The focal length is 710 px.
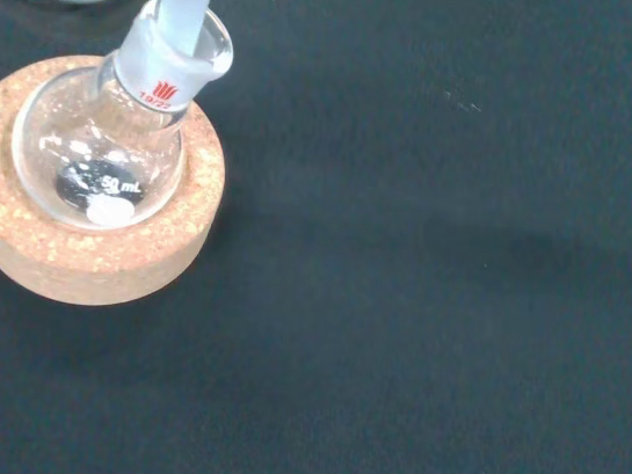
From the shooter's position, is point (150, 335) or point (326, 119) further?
point (326, 119)

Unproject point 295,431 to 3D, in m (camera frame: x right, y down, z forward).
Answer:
(-0.007, 0.065, 0.235)

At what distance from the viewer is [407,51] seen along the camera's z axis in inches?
12.79

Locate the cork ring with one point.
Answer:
(91, 254)

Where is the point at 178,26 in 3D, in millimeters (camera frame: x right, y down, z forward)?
(-33, -50, 170)

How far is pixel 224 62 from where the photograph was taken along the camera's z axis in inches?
7.22

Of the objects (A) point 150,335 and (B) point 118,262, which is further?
(A) point 150,335

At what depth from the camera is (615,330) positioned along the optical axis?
293 mm

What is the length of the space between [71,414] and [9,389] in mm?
19

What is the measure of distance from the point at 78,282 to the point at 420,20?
0.678 ft

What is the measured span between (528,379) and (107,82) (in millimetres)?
185

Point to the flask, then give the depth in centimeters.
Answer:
[102,160], 20.9 centimeters

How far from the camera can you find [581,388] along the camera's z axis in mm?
276

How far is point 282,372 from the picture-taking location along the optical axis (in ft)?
0.795

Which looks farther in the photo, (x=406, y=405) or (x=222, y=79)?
(x=222, y=79)

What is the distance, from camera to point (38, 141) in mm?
210

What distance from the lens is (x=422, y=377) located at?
25.7cm

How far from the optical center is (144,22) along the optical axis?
0.172m

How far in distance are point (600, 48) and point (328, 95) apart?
0.161 meters
